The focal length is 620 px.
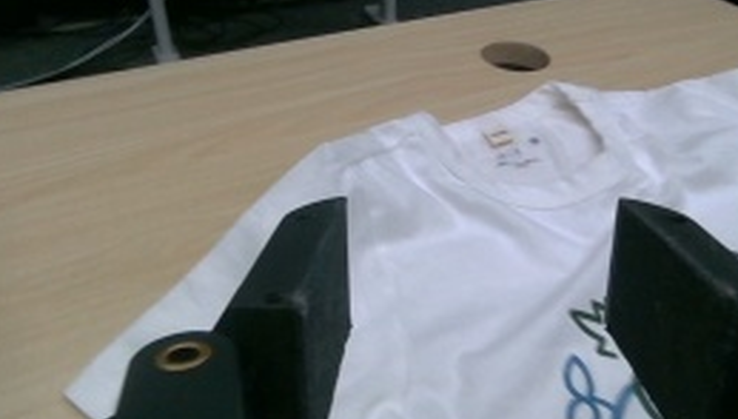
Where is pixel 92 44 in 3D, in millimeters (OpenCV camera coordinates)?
(-862, -521, 2009)

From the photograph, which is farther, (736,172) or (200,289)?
(736,172)

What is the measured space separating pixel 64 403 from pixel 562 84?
30.0cm

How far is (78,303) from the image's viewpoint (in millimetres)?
250

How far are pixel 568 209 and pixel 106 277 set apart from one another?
8.07 inches

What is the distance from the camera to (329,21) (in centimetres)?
217.2

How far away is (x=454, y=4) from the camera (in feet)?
7.508

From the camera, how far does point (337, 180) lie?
284 mm

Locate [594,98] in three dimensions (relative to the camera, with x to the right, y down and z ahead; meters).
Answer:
(0.136, -0.067, 0.361)

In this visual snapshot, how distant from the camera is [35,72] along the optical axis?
1863mm

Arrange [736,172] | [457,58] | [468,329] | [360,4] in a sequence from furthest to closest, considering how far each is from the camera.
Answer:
[360,4] > [457,58] > [736,172] > [468,329]

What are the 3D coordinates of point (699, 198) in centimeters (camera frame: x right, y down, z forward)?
(16.7, -0.6, 29.7)

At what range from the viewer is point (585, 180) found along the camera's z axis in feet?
0.997

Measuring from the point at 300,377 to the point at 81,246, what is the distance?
0.234 metres

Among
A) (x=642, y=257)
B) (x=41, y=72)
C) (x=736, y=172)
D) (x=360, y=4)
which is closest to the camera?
(x=642, y=257)

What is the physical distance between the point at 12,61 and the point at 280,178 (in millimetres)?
1935

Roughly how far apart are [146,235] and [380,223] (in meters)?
0.103

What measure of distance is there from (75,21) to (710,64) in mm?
2112

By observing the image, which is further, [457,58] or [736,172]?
[457,58]

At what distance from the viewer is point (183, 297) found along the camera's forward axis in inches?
9.82

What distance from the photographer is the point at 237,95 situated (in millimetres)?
379

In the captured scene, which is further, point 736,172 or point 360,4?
point 360,4

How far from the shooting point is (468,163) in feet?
1.035
